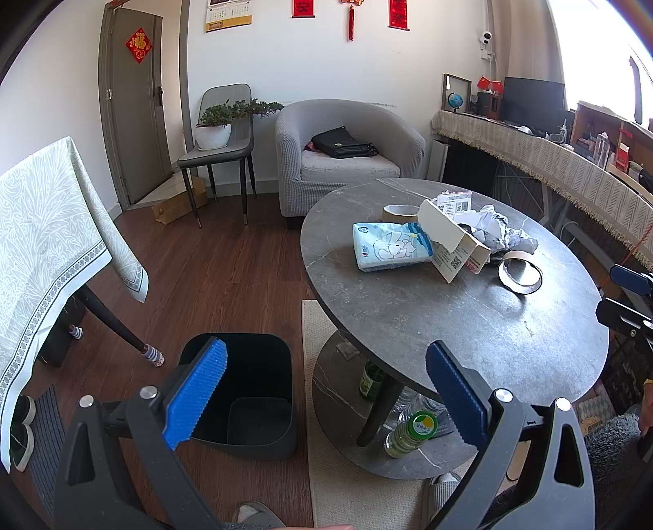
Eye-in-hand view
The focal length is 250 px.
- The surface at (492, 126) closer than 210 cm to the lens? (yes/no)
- Yes
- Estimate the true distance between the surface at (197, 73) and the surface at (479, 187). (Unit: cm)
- 211.4 cm
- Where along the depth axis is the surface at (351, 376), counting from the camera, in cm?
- 54.7 cm
